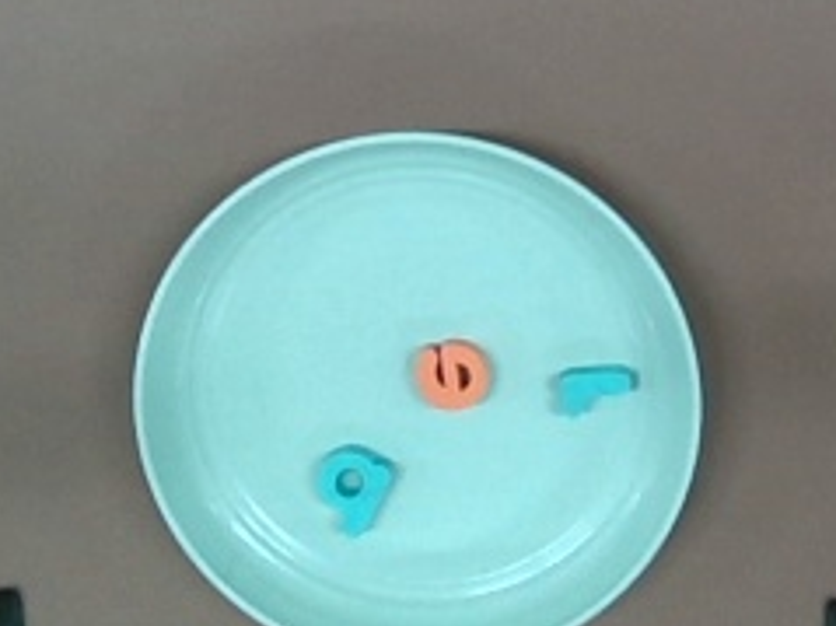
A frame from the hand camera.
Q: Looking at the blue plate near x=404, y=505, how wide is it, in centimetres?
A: 19.7 centimeters
